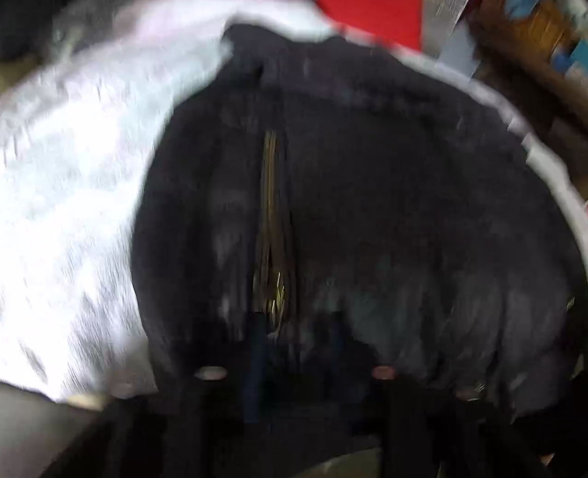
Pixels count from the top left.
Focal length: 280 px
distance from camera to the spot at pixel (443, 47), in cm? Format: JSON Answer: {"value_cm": 89.8}
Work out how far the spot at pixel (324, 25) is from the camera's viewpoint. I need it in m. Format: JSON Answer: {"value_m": 0.576}
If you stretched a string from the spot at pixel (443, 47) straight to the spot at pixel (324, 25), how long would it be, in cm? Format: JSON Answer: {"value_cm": 72.9}
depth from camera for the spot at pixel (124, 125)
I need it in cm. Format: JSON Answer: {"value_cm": 21.7}
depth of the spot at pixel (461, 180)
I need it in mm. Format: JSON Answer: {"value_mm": 242}
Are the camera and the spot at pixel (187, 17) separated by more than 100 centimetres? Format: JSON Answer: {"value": false}
